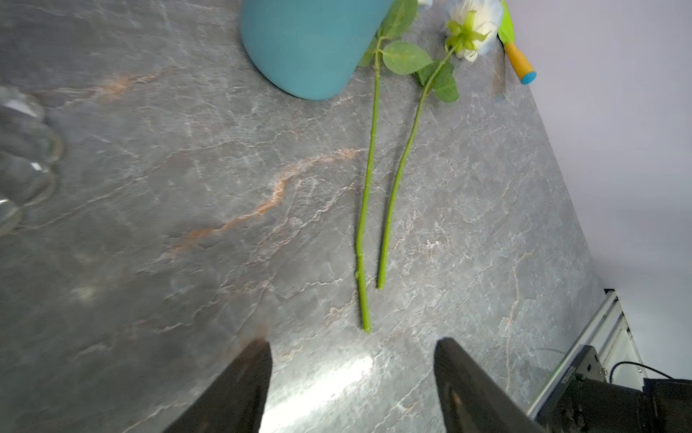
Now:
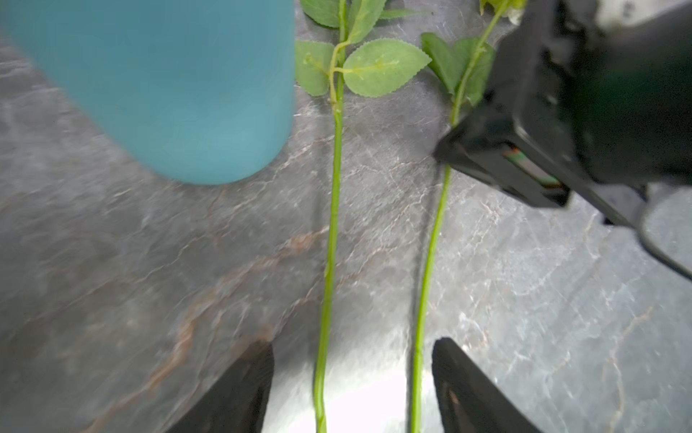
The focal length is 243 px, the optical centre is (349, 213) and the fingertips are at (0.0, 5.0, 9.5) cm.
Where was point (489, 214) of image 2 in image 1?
[451, 170]
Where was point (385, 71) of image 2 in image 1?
[406, 61]
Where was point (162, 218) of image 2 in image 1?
[264, 111]
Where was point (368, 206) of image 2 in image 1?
[385, 143]
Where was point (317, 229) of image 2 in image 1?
[356, 148]
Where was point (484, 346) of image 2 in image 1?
[447, 244]
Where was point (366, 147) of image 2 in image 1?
[384, 108]
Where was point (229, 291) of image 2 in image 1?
[305, 169]
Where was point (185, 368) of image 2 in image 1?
[279, 208]
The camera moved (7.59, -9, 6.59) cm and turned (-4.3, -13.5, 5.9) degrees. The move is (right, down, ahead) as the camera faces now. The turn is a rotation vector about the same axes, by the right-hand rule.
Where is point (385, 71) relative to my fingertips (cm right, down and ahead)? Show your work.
Same point in image 1: (406, 61)
Lens distortion: small
Without the rotation = (406, 61) rotated by (4.3, 13.5, -5.9) degrees = (456, 11)
Parallax in x = 456 − 385 = 71 px
Pixels from centre = 456 − 349 = 107 px
Depth = (focal length × move right − pixels from centre × move ahead) / parallax = (243 × 7.59 − 107 × 6.59) / 71 = (1844.37 − 705.13) / 71 = 1139.24 / 71 = 16.0 cm
Right of the camera ≈ 2.4 cm
Down from the camera ≈ -8.7 cm
From the fingertips = (right, down, depth) − fingertips = (2.4, -8.7, 16.0) − (0.0, 5.0, 9.5) = (2.4, -13.7, 6.5) cm
Between the fingers? no
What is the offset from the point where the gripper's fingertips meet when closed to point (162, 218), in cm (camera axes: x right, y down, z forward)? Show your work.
Same point in image 1: (264, 111)
Lens distortion: small
Without the rotation = (264, 111) rotated by (4.3, 13.5, -5.9) degrees = (312, 102)
Parallax in x = 312 − 162 = 150 px
Pixels from centre = 312 − 349 = -37 px
Depth = (focal length × move right − pixels from centre × move ahead) / parallax = (243 × 7.59 − (-37) × 6.59) / 150 = (1844.37 − (-243.83)) / 150 = 2088.2 / 150 = 13.9 cm
Right of the camera = (x − centre x) × depth / focal length = (162 − 349) × 13.9 / 243 = -10.7 cm
Down from the camera = (y − centre y) × depth / focal length = (218 − 213) × 13.9 / 243 = 0.3 cm
From the fingertips = (right, down, depth) − fingertips = (-10.7, 0.3, 13.9) − (0.0, 5.0, 9.5) = (-10.7, -4.7, 4.4) cm
Between the fingers? no
